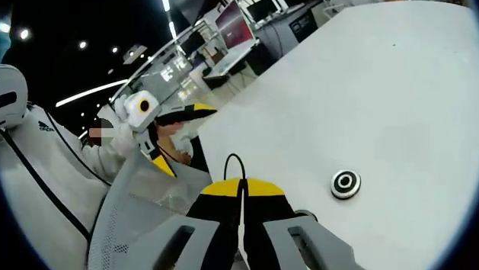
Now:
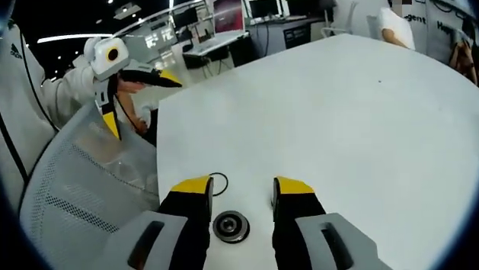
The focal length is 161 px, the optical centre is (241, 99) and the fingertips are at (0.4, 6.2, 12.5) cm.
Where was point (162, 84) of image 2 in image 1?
[198, 116]
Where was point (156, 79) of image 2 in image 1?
[191, 114]
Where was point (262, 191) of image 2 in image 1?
[318, 184]
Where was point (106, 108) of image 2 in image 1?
[154, 154]
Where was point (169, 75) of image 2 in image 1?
[202, 106]
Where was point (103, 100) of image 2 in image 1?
[149, 148]
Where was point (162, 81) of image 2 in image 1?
[198, 114]
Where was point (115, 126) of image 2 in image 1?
[167, 166]
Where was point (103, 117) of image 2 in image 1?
[154, 162]
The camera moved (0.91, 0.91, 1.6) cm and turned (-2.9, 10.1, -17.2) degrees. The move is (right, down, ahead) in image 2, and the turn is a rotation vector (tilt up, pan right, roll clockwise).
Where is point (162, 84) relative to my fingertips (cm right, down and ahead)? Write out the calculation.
In image 1: (198, 116)
Lens distortion: small
Without the rotation = (198, 116) rotated by (2.9, -10.1, 17.2) degrees = (164, 90)
Shift in y = 90 - 84 = 6 px, too small to triangulate
Depth: about 28.1 cm
Right of the camera: about -15.0 cm
Down from the camera: about -2.9 cm
From the fingertips = (right, down, depth) - fingertips = (-15.0, -2.9, 28.1) - (0.4, 6.2, 12.5) = (-15.4, -9.1, 15.6) cm
Is that point where the fingertips would close? no
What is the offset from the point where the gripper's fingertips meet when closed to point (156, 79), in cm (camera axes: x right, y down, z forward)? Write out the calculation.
In image 1: (191, 114)
Lens distortion: too large to triangulate
Depth: about 27.5 cm
Right of the camera: about -16.1 cm
Down from the camera: about -3.7 cm
From the fingertips = (right, down, depth) - fingertips = (-16.1, -3.7, 27.5) - (0.4, 6.2, 12.5) = (-16.5, -9.9, 15.0) cm
Is that point where the fingertips would close? no
